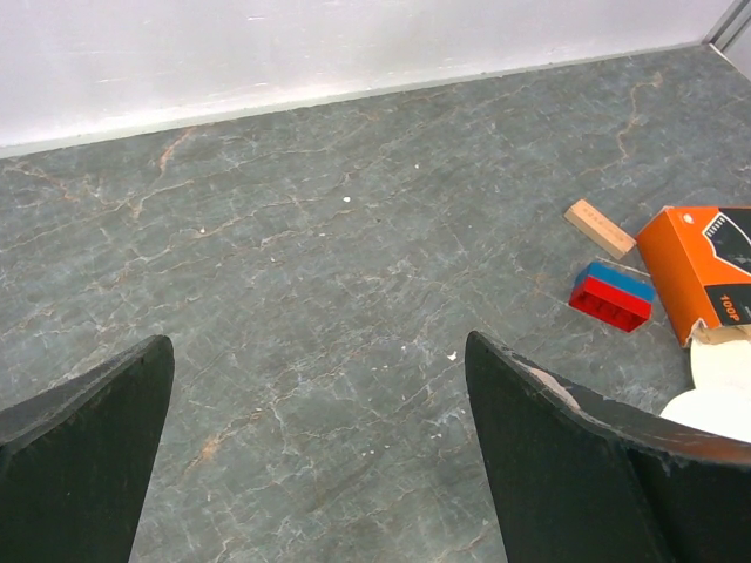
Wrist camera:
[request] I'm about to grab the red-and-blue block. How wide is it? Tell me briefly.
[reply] 4.9 cm
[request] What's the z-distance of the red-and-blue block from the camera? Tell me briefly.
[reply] Somewhere near 48.0 cm.
